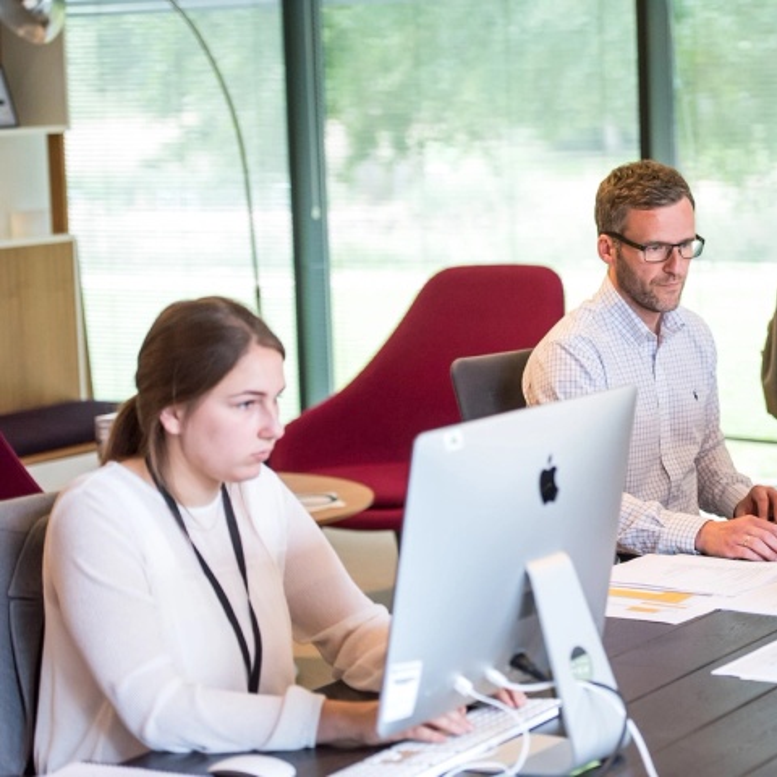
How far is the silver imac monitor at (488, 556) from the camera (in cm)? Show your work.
Edge pixels: (577, 398), (565, 774)
Real size ~ 38.1 cm
Apparent size = sqrt((577 - 565)**2 + (774 - 398)**2) = 376 px
Focal length ~ 1740 px
Distance from the camera = focal length * real size / apparent size = 1740 * 38.1 / 376 = 176.3 cm
